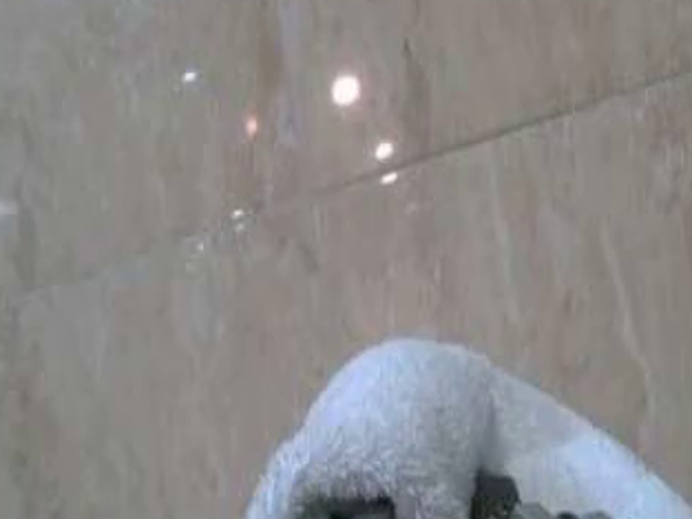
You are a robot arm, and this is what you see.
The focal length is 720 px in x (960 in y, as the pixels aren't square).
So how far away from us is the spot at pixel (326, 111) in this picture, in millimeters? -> around 376 millimeters
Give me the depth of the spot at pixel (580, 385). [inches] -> around 13.4 inches
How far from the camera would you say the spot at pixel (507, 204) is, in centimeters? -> around 35.3 centimeters
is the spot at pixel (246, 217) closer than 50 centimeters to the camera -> yes
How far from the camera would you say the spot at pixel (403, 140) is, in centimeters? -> around 36.6 centimeters
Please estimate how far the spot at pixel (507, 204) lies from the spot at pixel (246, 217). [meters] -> around 0.135 meters
